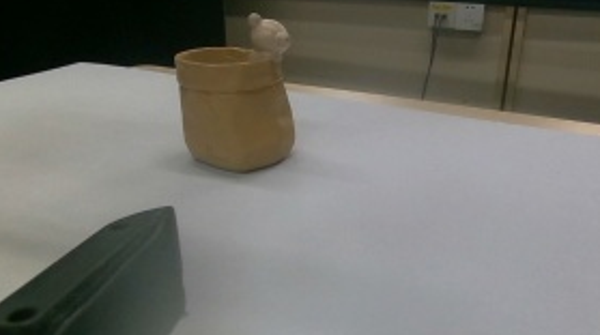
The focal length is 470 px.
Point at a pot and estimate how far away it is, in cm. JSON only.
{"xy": [235, 106], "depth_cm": 32.0}
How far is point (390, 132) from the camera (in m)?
0.413
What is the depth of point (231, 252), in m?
0.255
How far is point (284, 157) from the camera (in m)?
0.363
